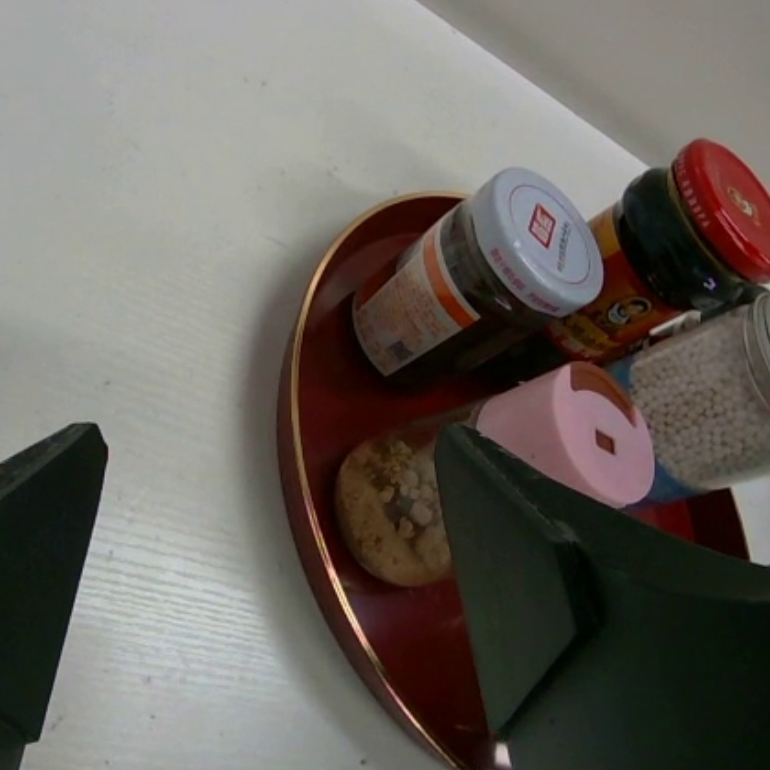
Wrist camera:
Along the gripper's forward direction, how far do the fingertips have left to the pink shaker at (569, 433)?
Still 0.034 meters.
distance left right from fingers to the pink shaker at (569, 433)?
0.087 meters to the right.
